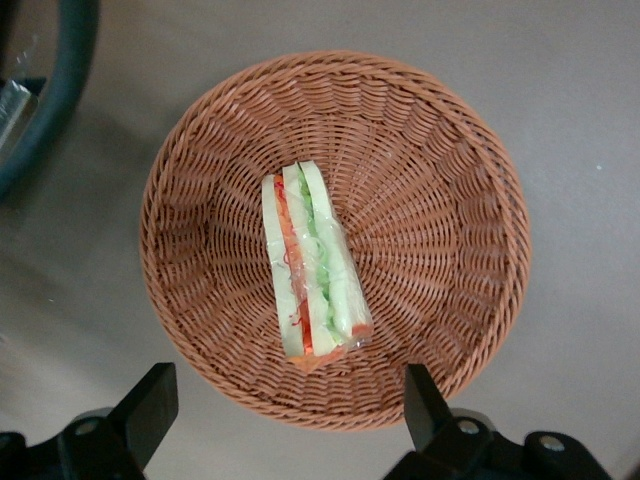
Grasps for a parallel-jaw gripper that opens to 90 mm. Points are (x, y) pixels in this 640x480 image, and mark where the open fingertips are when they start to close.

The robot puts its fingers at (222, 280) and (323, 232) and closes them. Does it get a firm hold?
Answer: No

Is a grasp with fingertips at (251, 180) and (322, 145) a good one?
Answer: No

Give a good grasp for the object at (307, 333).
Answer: [[262, 321], [375, 275]]

